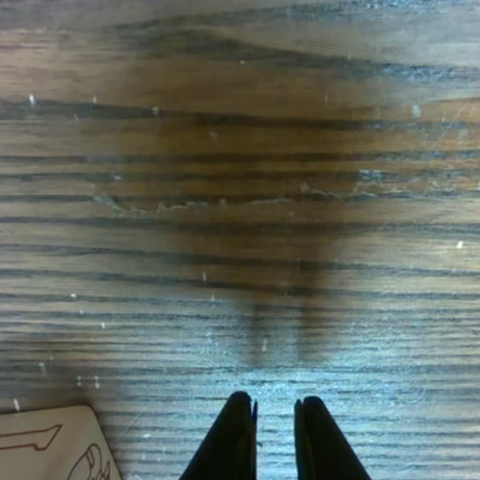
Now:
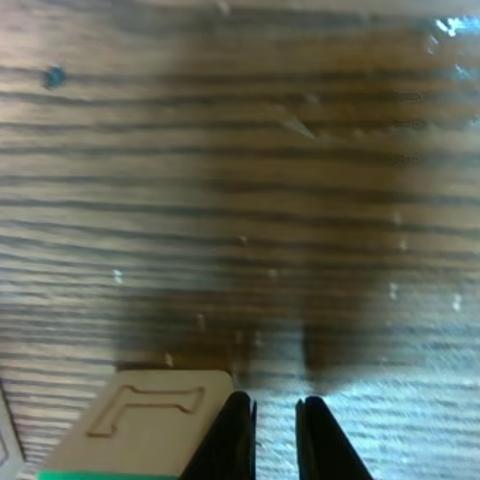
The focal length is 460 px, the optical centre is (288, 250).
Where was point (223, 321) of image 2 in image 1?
[63, 367]
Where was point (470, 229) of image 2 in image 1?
[265, 284]
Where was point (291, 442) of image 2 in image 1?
[138, 472]
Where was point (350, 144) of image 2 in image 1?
[156, 215]
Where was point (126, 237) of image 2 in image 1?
out of view
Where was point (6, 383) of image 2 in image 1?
out of view
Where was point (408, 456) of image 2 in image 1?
hidden
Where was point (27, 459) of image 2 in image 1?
out of view
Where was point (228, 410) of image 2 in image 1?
on the gripper
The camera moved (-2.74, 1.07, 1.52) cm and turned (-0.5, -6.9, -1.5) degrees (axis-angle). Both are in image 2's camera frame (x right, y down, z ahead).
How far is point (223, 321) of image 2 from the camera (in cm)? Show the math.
In image 1: (63, 367)
Lens distortion: small
With the camera's turn undone = (63, 367) rotated by (0.5, 6.9, 1.5) degrees = (126, 352)
Parallax in x = 126 − 223 = -97 px
Pixels from centre = 126 − 288 = -162 px
Depth = (focal length × move right − pixels from centre × move ahead) ÷ parallax = (460 × (-2.74) − (-162) × 1.52) ÷ (-97) = (-1260.4 − (-246.24)) ÷ (-97) = -1014.16 ÷ (-97) = 10.5 cm
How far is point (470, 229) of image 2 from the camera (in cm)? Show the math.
In image 1: (265, 284)
Lens distortion: small
With the camera's turn undone = (265, 284) rotated by (0.5, 6.9, 1.5) degrees = (320, 280)
Parallax in x = 320 − 470 = -150 px
Pixels from centre = 320 − 288 = 32 px
Depth = (focal length × move right − pixels from centre × move ahead) ÷ parallax = (460 × (-2.74) − 32 × 1.52) ÷ (-150) = (-1260.4 − 48.64) ÷ (-150) = -1309.04 ÷ (-150) = 8.7 cm
